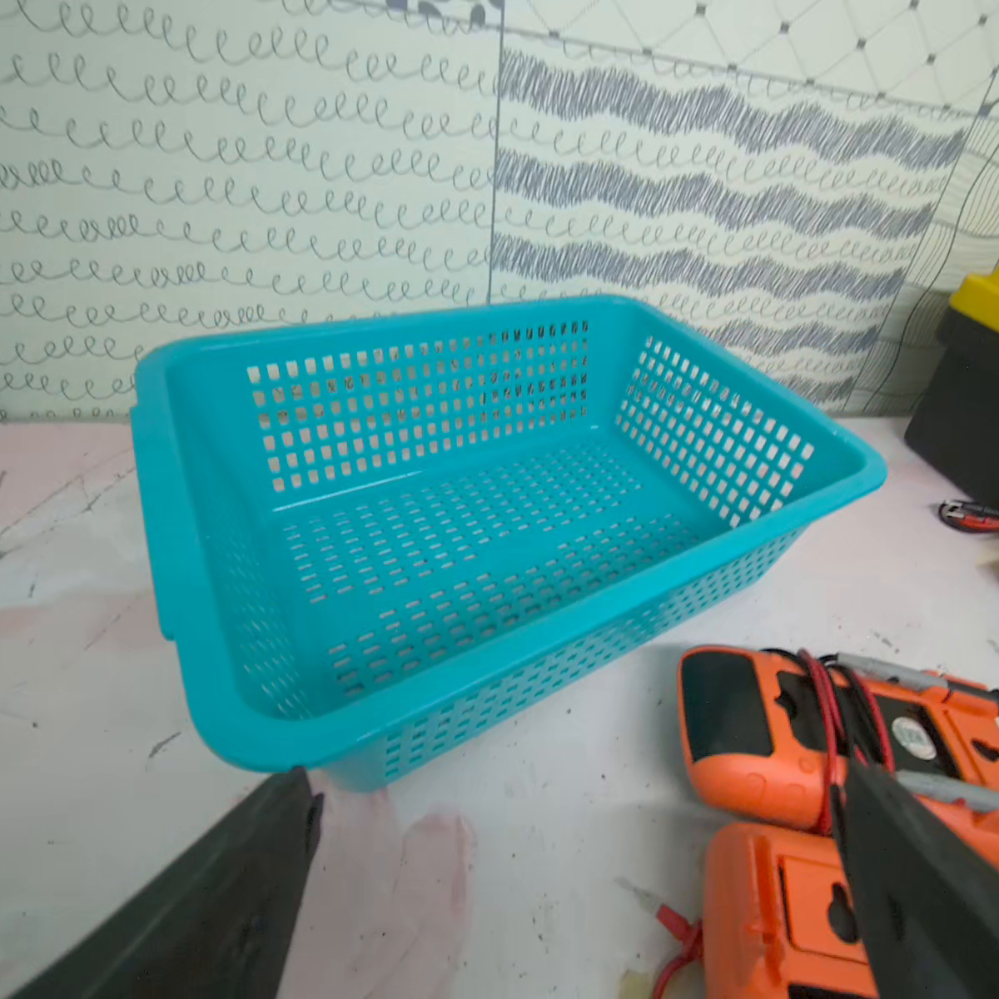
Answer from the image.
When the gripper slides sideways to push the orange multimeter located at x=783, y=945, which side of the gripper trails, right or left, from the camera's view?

Left.

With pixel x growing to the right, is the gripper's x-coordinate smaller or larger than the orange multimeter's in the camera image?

Smaller.

